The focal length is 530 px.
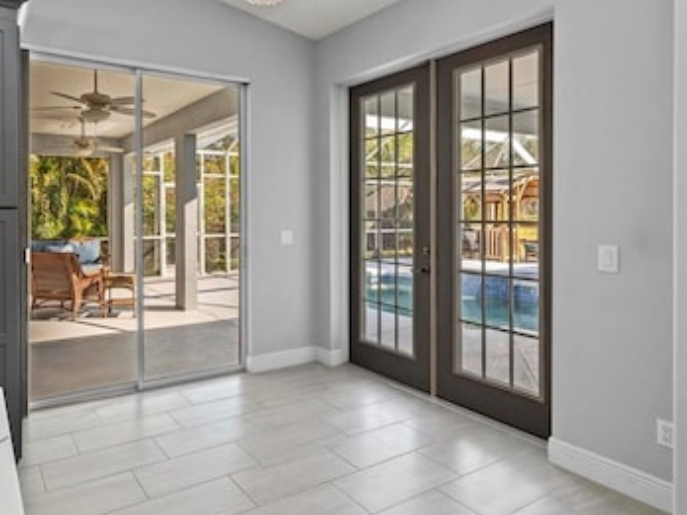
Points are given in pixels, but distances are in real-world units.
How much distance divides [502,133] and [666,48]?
3.04 feet

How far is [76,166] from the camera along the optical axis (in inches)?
134

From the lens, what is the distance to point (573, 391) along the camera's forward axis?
9.62ft

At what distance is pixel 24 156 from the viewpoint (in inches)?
118

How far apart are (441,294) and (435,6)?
6.08 feet

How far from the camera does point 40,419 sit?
3.16 m

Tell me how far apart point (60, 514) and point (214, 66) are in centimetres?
299

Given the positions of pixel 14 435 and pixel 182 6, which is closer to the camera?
pixel 14 435

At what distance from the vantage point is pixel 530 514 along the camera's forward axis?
252cm

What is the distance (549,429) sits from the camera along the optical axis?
317 centimetres

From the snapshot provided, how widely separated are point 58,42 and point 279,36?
1.77 m

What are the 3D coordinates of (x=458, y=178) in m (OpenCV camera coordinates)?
(0.70, -0.52, 3.50)

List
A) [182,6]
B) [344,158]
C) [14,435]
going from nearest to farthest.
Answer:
1. [14,435]
2. [182,6]
3. [344,158]

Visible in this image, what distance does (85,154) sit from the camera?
3.43m

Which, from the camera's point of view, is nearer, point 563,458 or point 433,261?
point 563,458

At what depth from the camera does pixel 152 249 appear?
12.5 feet

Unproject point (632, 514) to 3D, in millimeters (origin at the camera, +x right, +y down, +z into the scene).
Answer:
(1162, 1042, 2591)

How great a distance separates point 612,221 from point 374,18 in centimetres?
217

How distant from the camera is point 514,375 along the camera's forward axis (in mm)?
3355

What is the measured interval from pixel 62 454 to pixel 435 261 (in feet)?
8.24

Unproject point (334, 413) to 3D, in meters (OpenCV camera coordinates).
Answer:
(-0.09, 0.95, 3.50)

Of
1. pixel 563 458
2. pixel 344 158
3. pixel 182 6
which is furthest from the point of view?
pixel 344 158

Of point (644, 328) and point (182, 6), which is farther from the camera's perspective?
point (182, 6)
